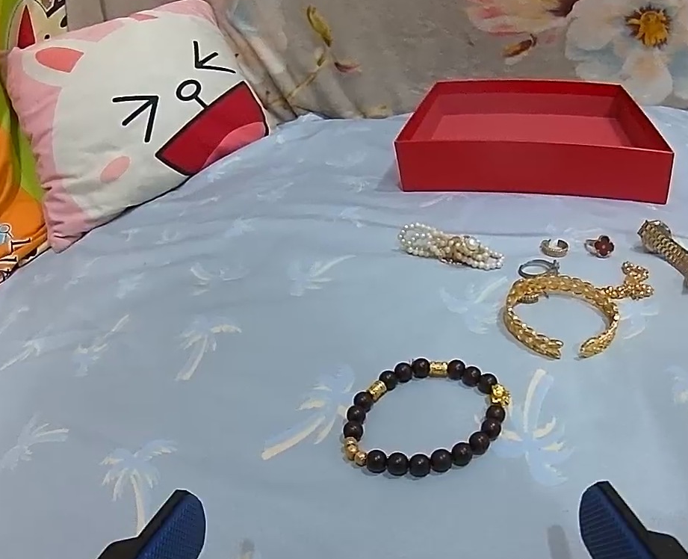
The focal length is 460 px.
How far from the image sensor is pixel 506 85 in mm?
531

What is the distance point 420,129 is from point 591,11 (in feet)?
1.112

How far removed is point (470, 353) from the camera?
0.207 m

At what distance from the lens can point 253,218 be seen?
1.343 ft

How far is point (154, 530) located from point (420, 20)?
68.3 cm

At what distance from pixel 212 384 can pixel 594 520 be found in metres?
0.185

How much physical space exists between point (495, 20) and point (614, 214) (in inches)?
15.85

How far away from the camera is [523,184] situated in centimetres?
36.6

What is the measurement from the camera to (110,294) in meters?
0.342

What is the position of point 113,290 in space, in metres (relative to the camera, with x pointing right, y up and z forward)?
(-0.190, -0.003, 0.347)

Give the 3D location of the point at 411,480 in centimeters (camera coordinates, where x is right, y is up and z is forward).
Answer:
(2.4, -7.2, 15.4)

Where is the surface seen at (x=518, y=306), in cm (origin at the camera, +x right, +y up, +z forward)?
(9.3, -1.3, 23.2)

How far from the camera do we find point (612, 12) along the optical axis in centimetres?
48.4

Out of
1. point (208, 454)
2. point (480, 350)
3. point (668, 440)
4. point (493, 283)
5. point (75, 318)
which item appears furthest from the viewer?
point (75, 318)

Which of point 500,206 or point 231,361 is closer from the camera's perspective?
point 231,361

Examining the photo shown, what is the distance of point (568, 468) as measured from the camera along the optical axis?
0.466ft

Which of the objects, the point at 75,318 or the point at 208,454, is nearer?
the point at 208,454

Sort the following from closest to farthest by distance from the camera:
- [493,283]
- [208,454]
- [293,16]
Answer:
[208,454], [493,283], [293,16]

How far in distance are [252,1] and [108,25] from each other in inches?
8.96

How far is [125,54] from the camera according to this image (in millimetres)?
532

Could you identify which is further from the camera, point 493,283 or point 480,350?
point 493,283

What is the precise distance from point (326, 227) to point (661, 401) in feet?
0.876

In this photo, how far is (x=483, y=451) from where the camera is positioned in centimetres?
15.6
